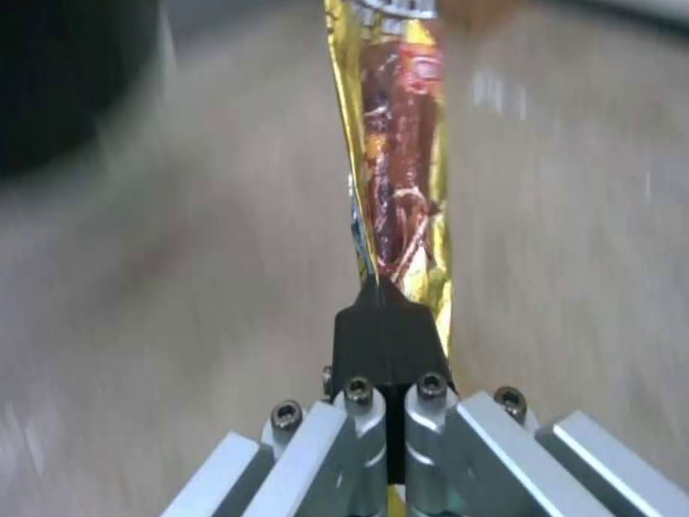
### Tell me if the wrapper seen at [399, 153] is farther away than point [274, 170]. Return a boolean.
False

### Camera-to-point [102, 447] range?
Approximately 34.4 cm.

### Compare the depth of point [574, 237] and point [72, 343]; which is closer to the camera?
Point [72, 343].

### Guess how far point [414, 198] is from the lens.
Approximately 16.6 cm.

### depth from camera for point [283, 247]
Approximately 48.1 cm.

### If you stretched a string from point [574, 237] straight to the wrapper seen at [399, 153], how long would it be?
Approximately 43.2 cm.

